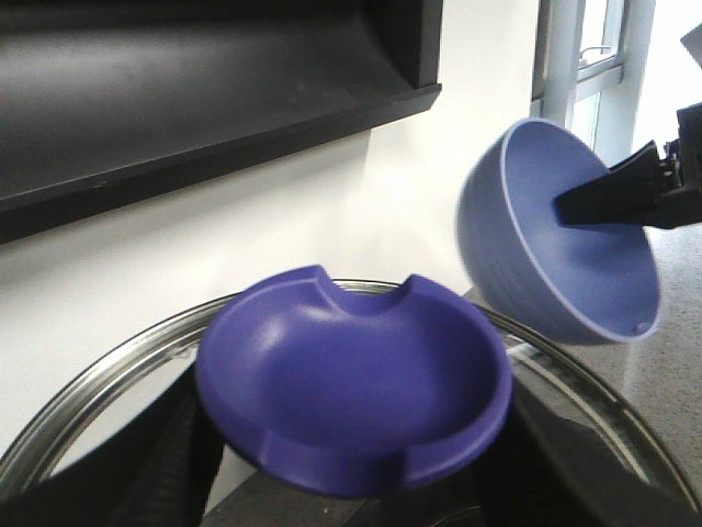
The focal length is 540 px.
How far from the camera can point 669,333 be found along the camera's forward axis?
0.665 m

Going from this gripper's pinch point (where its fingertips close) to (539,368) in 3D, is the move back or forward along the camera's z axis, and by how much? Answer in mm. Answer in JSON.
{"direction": "forward", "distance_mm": 58}

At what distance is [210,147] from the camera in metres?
0.313

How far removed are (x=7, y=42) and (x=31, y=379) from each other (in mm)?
186

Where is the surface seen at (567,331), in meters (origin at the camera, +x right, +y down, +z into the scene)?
(0.117, 0.048, 0.295)

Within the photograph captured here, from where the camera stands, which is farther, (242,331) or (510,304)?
(510,304)

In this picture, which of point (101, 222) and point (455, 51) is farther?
point (455, 51)

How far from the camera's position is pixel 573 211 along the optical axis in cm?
38.1

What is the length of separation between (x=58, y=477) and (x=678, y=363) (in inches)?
26.67

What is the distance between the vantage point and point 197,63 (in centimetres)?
32.8

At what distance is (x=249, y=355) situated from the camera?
0.113m

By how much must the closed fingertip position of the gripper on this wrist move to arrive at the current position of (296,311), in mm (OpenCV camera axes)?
(-12, -17, 8)

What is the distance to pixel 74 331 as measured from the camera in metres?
0.333

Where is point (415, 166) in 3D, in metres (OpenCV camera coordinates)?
(0.072, -0.085, 0.609)

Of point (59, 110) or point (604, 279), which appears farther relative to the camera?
point (604, 279)

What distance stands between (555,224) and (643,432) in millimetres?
250

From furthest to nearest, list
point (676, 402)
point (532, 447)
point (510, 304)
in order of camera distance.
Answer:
1. point (676, 402)
2. point (510, 304)
3. point (532, 447)

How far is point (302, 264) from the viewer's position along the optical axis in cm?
49.1

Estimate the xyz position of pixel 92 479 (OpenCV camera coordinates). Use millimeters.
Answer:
(-32, 30, 68)

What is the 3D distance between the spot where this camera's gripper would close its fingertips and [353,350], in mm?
9

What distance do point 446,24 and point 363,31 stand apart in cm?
18.1

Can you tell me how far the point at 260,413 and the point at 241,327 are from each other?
0.020m

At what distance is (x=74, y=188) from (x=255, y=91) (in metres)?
0.139

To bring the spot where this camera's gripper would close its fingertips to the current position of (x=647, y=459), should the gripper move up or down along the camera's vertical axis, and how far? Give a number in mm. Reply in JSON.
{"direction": "down", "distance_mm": 24}

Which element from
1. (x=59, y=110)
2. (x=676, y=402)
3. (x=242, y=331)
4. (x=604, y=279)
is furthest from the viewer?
(x=676, y=402)

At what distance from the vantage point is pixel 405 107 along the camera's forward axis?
457 mm

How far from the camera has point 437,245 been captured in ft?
2.238
